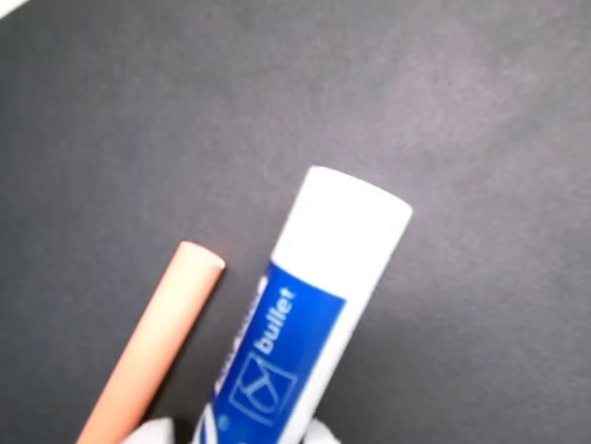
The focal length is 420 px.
Is it point <228, 301> or the marker seen at <300, 309> that's farther from the camera?
=> Point <228, 301>.
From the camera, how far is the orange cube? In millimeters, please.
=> I don't see an orange cube.
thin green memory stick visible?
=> No.
In this picture, how far from the camera is the thin orange stick? In millimeters, please.
=> 81 millimeters.
